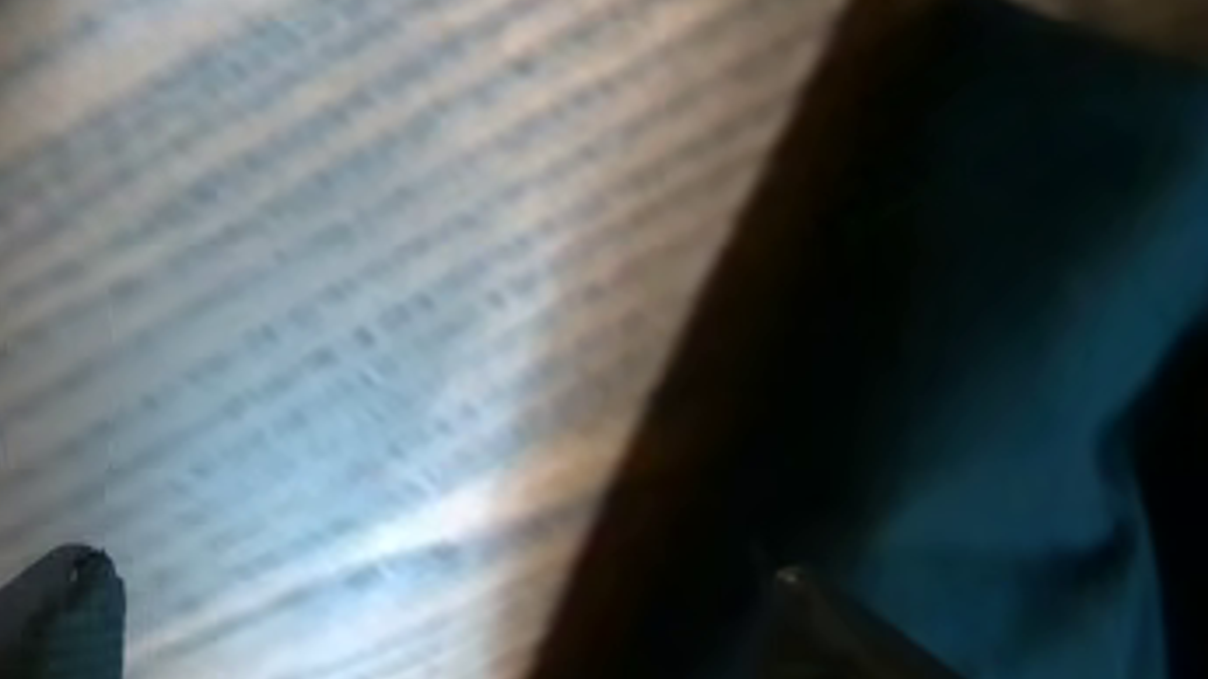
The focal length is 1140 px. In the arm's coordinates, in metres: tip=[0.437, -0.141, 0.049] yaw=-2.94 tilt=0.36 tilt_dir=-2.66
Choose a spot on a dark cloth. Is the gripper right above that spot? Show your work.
Dark cloth: at (1052, 362)
Going straight down, the gripper lands at: (287, 326)
Gap right in the image ≈ 0.088 m
Gap up in the image ≈ -0.003 m
Image right, in the arm's axes = (cos(yaw), sin(yaw)) = (cos(-2.94), sin(-2.94)) = (-0.980, -0.200)
Image up, in the arm's axes = (-sin(yaw), cos(yaw)) = (0.200, -0.980)
Move = gap right * image right + gap up * image up = 0.088 * (-0.980, -0.200) + (-0.003) * (0.200, -0.980) = (-0.087, -0.015) m
Target = tip + move = (0.437, -0.141) + (-0.087, -0.015) = (0.350, -0.156) m
Length of the move = sqrt((-0.087)^2 + (-0.015)^2) = 0.088 m
Lined up (within 0.02 m)? 0.088 >= 0.02, so no
